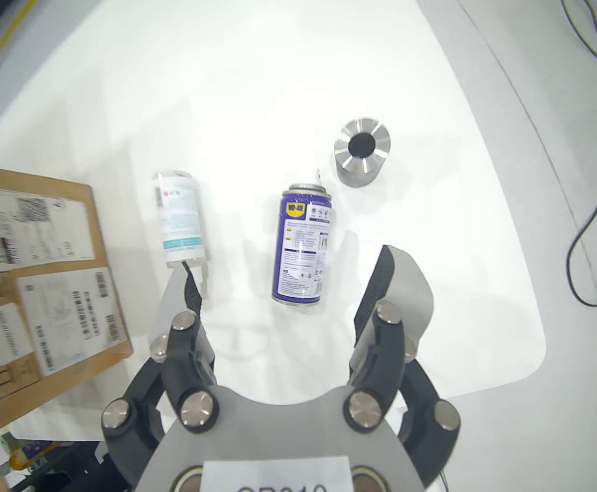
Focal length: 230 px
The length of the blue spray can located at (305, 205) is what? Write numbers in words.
Ten centimetres
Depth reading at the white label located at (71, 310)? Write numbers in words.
Twenty-three centimetres
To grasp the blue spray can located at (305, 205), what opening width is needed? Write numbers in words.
Four centimetres
